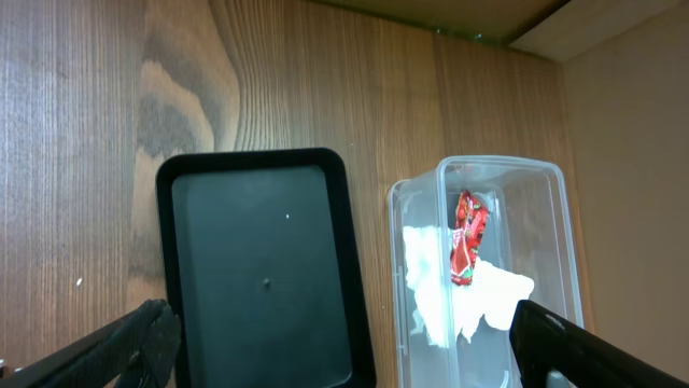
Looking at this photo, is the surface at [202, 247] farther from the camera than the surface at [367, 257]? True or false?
false
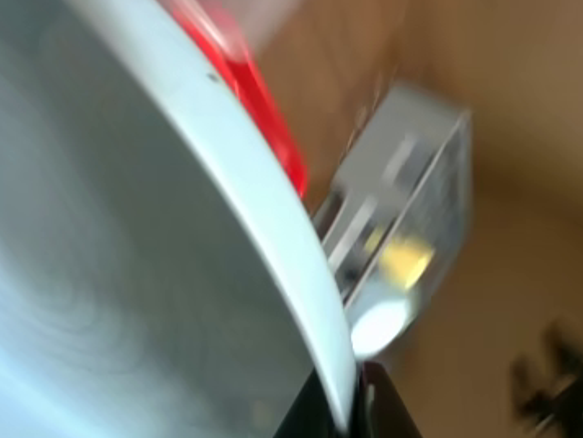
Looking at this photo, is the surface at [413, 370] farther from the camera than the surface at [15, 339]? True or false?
true
